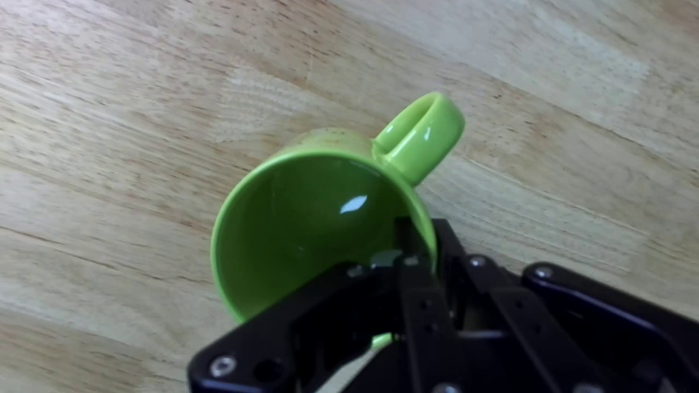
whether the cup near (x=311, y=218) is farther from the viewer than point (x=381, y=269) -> yes
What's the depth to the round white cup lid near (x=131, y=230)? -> This photo doesn't show any round white cup lid.
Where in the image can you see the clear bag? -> There isn't a clear bag in this view.
